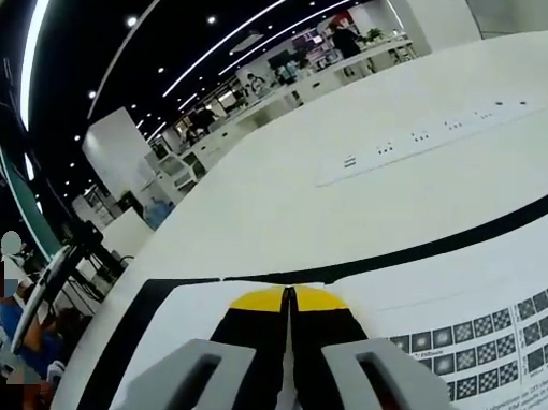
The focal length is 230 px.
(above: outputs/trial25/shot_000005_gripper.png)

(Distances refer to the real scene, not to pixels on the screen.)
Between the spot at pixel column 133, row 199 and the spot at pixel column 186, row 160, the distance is 1.86 m.
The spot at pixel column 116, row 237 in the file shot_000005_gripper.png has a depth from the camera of 1.57 m.
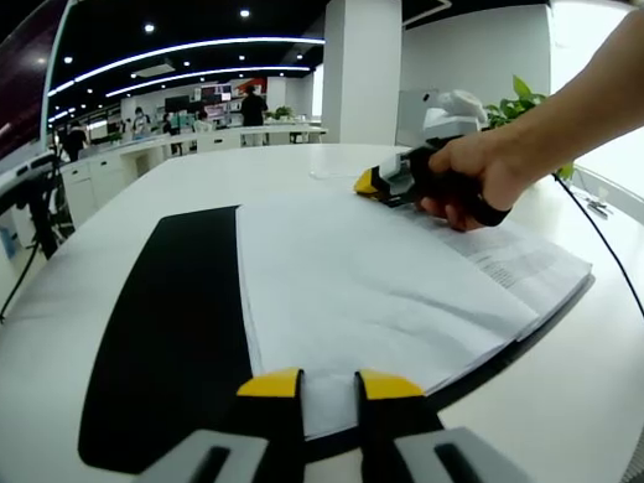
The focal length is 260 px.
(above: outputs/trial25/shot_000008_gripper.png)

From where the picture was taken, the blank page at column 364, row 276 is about 0.19 m away.
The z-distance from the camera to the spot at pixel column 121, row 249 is 0.23 m.
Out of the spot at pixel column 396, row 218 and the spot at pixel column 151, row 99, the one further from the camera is the spot at pixel column 151, row 99.
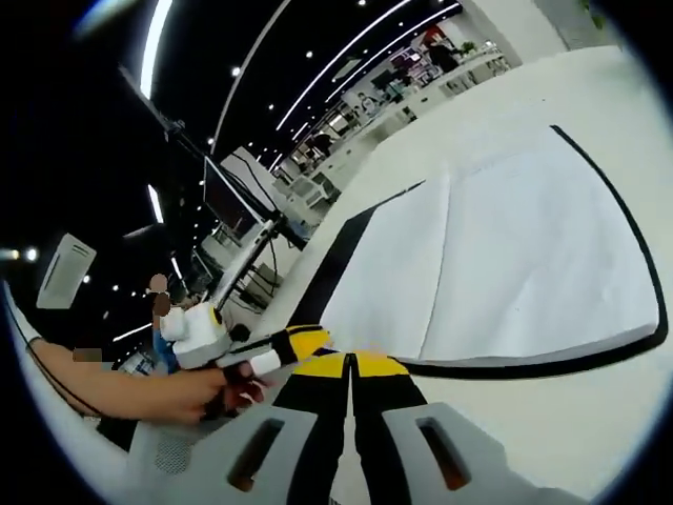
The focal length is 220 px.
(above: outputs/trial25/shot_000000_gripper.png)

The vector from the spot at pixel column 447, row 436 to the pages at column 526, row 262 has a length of 0.14 m.
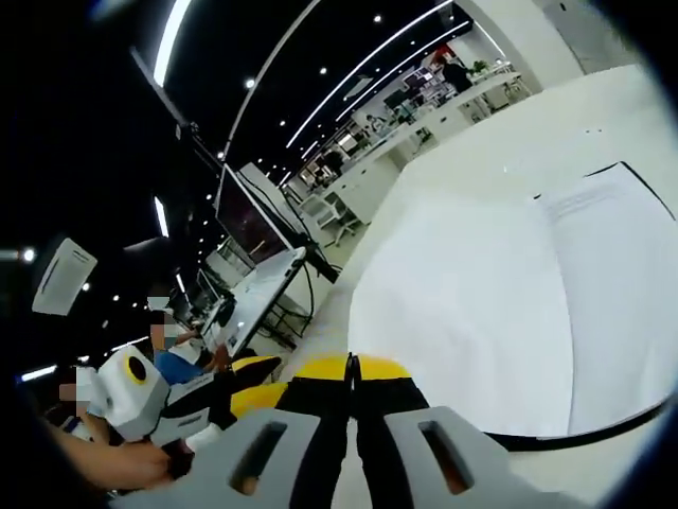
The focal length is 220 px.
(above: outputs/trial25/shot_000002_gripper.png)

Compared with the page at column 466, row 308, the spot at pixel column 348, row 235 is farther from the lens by 3.20 m.
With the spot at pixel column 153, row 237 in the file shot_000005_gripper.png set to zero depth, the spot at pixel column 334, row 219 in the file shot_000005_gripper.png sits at -0.30 m.
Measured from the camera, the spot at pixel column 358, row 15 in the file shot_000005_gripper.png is 3.98 m away.
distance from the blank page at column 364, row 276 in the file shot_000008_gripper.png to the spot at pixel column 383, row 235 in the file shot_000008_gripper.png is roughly 0.07 m
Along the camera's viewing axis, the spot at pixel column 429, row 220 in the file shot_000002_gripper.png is 0.45 m out.
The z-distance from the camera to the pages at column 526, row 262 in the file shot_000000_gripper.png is 0.12 m.
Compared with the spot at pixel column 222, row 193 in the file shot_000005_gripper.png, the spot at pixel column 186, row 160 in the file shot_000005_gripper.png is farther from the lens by 2.51 m.
